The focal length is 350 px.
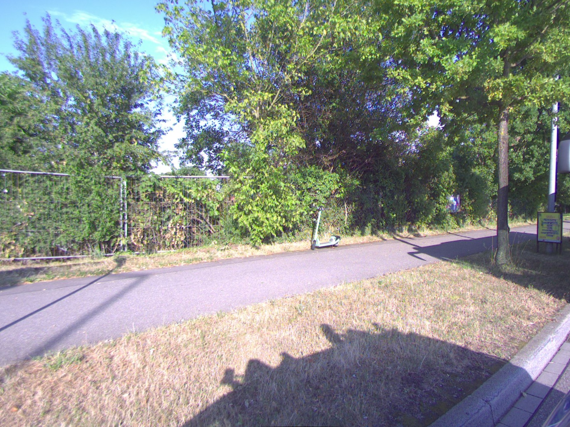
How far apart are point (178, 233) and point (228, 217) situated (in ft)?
4.41

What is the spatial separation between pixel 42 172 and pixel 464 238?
44.2 feet

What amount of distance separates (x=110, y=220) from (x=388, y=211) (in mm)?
9474

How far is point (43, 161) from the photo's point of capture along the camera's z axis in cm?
842

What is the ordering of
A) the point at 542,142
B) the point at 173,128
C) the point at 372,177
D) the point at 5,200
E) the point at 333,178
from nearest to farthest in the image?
1. the point at 5,200
2. the point at 173,128
3. the point at 333,178
4. the point at 372,177
5. the point at 542,142

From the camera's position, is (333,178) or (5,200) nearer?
(5,200)

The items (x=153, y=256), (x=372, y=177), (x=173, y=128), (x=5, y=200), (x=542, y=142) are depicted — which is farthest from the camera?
(x=542, y=142)

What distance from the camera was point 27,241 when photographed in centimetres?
782

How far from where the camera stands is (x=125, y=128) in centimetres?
866

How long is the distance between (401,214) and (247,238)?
739 centimetres

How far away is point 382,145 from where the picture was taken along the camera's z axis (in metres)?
12.4

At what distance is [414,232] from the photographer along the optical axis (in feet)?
46.6

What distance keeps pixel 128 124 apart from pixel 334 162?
6.23 metres

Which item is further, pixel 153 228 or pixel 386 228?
pixel 386 228

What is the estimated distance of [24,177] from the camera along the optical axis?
7.76 m

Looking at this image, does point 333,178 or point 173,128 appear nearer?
point 173,128

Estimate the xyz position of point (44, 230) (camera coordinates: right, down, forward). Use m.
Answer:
(-5.29, 0.37, 8.10)

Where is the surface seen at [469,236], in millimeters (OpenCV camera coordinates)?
(7534, 907, 14113)

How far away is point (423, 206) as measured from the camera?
14979mm

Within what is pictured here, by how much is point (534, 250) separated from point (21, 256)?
1425 centimetres

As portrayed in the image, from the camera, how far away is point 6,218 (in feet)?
24.9

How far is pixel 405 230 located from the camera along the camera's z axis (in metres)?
14.1

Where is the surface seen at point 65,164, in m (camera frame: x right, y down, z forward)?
(-4.90, -1.05, 8.18)
